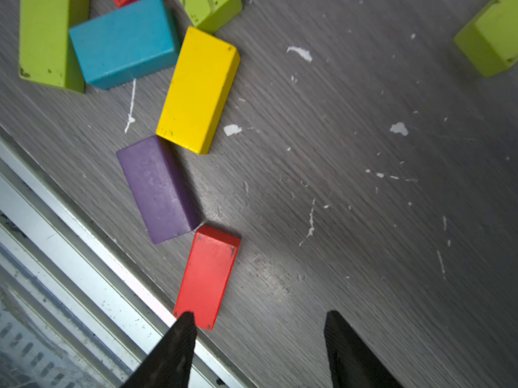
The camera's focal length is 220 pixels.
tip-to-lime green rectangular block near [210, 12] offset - 30 mm left / 118 mm up / 88 mm forward.
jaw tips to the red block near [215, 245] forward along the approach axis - 50 mm.
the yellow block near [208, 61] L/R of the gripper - Left.
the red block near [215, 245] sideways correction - 32 mm left.
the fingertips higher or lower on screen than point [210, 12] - Lower.
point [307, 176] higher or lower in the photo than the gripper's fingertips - Higher.
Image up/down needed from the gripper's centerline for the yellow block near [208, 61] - Up.
